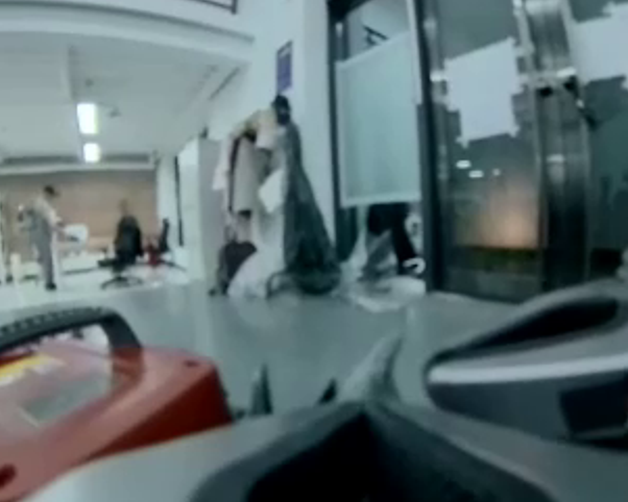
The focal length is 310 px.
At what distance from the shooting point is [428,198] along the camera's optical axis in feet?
5.836

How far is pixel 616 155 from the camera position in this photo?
3.182ft

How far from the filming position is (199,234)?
3.166 m

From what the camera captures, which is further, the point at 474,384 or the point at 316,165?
the point at 316,165

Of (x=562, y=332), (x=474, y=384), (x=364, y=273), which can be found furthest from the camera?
(x=364, y=273)

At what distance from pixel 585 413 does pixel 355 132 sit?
2535mm

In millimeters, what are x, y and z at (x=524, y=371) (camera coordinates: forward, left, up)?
(83, -66, -39)

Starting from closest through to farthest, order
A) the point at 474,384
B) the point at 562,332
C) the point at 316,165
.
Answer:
the point at 474,384
the point at 562,332
the point at 316,165

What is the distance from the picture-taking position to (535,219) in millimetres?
1343

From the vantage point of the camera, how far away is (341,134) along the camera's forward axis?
2.507 m

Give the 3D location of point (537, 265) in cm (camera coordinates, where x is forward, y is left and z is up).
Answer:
(134.9, -112.2, -7.4)

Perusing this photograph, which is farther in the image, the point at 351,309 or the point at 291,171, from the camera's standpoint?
the point at 291,171

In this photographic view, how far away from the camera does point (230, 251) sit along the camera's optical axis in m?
2.361

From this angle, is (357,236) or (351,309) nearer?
(351,309)

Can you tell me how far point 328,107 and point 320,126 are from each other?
19.5cm

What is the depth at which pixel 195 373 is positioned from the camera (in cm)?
16.3

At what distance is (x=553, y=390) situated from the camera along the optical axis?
73 mm

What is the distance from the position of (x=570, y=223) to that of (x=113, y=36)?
3.571 meters

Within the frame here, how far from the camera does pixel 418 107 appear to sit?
1.736 m

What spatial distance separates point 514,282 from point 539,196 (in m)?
0.476

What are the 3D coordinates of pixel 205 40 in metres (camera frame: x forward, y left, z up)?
(2.711, 1.106, 2.049)

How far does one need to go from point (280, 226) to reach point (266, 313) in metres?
0.671

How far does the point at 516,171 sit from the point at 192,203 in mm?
3000
